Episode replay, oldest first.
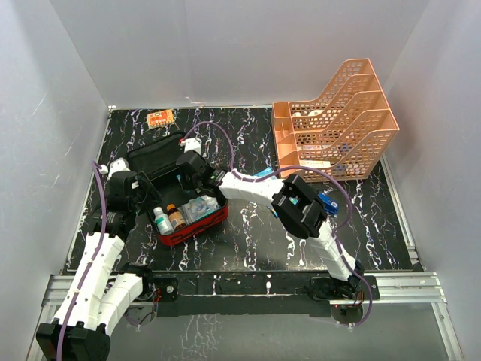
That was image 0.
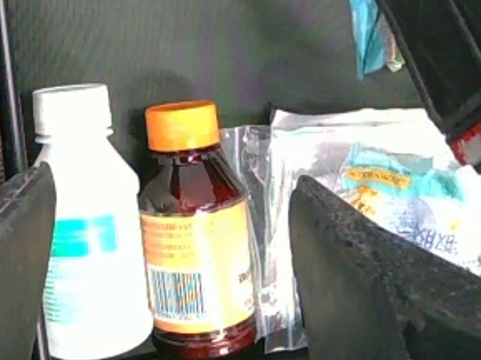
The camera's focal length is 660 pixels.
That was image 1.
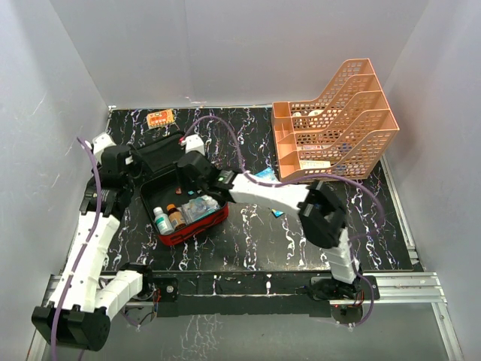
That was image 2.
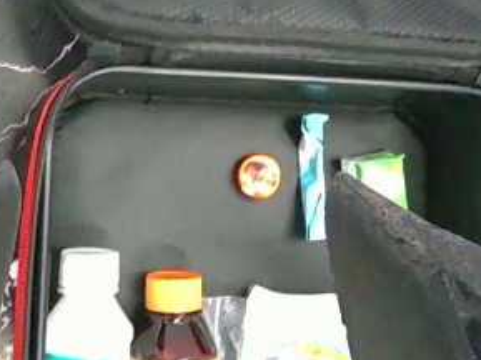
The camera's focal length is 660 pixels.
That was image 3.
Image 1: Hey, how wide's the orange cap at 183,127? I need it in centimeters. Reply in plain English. The breadth of the orange cap at 183,127 is about 2 cm.
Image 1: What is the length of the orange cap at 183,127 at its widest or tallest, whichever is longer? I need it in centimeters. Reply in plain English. In real life, the orange cap at 183,127 is about 3 cm long.
